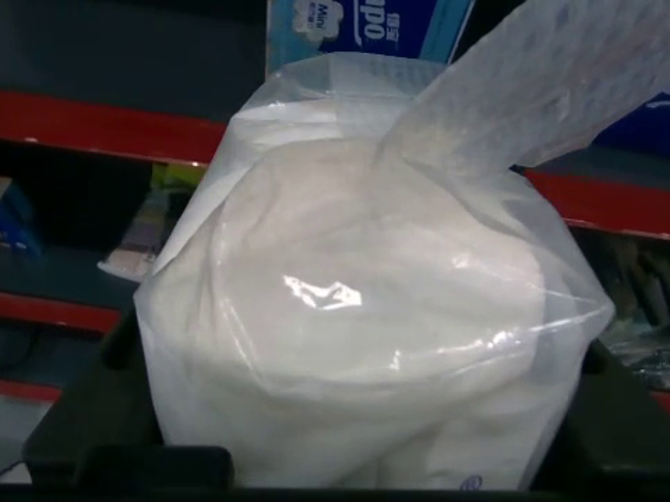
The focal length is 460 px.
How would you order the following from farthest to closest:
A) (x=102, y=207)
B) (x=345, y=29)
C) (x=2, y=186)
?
(x=102, y=207) > (x=2, y=186) > (x=345, y=29)

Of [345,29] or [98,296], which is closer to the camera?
[345,29]

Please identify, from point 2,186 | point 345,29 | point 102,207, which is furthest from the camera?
point 102,207

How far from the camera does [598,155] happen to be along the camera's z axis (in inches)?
15.05

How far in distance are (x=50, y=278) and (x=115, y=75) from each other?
0.469 meters

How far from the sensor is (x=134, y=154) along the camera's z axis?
0.339 meters

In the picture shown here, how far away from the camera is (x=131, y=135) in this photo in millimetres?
338

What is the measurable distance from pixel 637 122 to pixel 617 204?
0.208ft

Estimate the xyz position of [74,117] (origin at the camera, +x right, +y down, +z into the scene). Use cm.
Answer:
(-20.1, -10.3, 33.5)

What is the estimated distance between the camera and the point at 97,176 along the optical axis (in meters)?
0.785

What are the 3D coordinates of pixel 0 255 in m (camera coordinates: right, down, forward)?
(-0.541, 0.008, 0.691)

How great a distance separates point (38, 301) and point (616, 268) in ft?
3.112

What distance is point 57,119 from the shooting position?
33.4 centimetres

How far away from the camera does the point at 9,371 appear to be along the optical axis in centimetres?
95.5

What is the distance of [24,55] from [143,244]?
0.391m

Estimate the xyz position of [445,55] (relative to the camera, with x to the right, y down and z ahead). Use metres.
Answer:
(0.072, -0.129, 0.305)

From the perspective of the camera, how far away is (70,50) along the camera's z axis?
36.5 cm

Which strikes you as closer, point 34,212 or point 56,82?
point 56,82

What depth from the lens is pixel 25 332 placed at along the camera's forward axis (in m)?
0.991

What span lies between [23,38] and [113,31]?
0.074 m

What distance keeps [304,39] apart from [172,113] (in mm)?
117

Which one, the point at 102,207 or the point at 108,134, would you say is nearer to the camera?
the point at 108,134

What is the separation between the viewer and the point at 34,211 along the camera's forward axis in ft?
2.211
